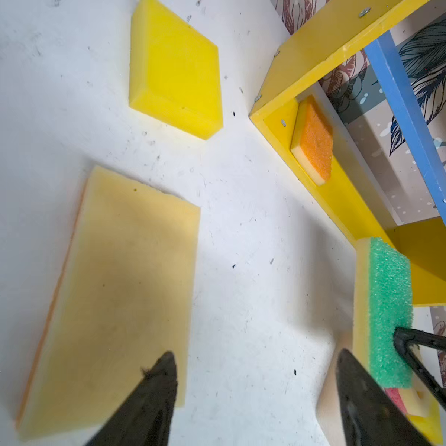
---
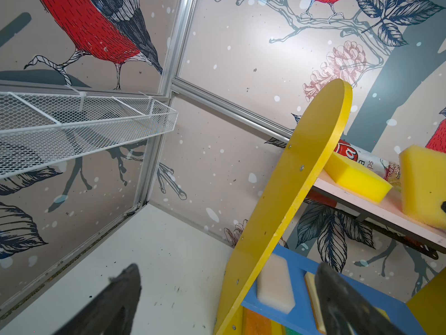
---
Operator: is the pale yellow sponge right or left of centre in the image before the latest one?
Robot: left
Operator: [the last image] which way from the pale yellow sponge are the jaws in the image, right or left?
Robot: left
